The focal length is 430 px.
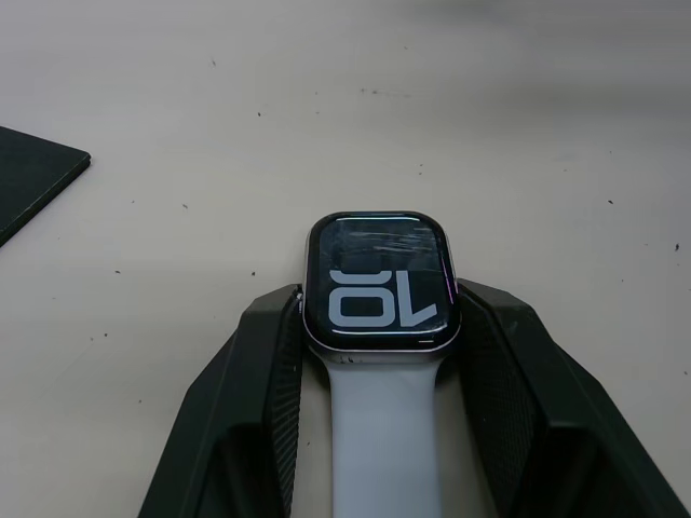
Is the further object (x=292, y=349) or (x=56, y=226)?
(x=56, y=226)

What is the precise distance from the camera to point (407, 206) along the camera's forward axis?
0.412 feet

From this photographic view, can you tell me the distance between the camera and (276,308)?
0.267 feet

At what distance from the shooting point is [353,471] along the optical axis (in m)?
0.08

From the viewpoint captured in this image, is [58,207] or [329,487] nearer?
[329,487]

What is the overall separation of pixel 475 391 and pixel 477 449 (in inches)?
0.47

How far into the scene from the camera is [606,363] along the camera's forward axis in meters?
0.09

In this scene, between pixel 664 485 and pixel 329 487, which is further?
pixel 329 487

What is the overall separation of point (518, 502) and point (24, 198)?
15.2 cm

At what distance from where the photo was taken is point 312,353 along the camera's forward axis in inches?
3.72

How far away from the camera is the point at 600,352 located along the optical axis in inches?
3.74

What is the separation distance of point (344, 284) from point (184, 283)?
0.151 feet

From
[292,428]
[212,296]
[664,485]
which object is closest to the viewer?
[664,485]

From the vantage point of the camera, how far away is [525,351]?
6.7 centimetres

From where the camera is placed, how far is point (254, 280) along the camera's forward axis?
0.369 feet

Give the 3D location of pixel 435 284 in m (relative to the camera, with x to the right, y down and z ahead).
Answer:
(0.020, 0.006, 0.092)

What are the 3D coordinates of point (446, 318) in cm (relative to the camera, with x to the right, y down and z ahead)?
(2.2, 1.3, 8.8)

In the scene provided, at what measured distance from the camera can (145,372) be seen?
9.6 cm

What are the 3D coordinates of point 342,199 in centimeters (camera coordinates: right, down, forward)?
(0.0, -1.7, 12.7)

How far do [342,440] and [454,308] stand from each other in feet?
0.12

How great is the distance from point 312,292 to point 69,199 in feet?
0.30

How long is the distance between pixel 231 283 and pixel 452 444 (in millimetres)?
65

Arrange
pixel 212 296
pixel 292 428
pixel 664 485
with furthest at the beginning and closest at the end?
pixel 212 296
pixel 292 428
pixel 664 485
